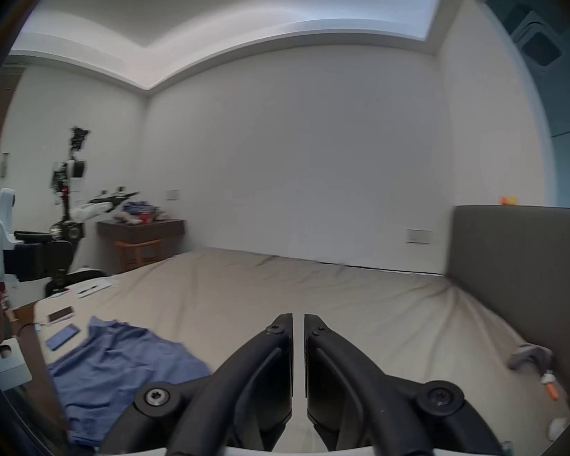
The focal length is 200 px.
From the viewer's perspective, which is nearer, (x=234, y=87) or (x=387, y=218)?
(x=387, y=218)

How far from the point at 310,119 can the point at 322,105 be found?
0.478 feet

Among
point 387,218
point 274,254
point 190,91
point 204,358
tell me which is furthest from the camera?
point 190,91

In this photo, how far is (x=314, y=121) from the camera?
1.310 metres

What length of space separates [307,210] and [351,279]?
1.884 feet

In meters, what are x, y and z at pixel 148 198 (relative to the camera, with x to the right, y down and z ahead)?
(-1.596, -0.353, 1.938)

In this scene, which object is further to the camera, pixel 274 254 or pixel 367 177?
pixel 274 254

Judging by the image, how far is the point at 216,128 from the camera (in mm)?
1562

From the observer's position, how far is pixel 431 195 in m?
1.103

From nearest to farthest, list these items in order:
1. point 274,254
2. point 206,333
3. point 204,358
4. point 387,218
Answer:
point 204,358
point 206,333
point 387,218
point 274,254

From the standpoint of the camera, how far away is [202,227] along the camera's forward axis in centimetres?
170.3

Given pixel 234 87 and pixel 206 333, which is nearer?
pixel 206 333

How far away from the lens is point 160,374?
0.331 metres

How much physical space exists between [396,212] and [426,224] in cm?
24.3

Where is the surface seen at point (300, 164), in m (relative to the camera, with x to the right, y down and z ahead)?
(0.111, -0.458, 1.374)

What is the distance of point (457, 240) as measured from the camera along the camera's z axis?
95.9 cm

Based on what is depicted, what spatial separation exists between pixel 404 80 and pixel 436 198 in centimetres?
95.8

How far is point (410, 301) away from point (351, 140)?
1.090 metres

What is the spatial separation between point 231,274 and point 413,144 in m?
1.486

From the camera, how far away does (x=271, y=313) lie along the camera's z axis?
2.340 feet

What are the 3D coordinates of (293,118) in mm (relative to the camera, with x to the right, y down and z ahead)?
(57, -835, 1352)

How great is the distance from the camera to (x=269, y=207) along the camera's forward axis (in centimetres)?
147.8

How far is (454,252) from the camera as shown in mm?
978
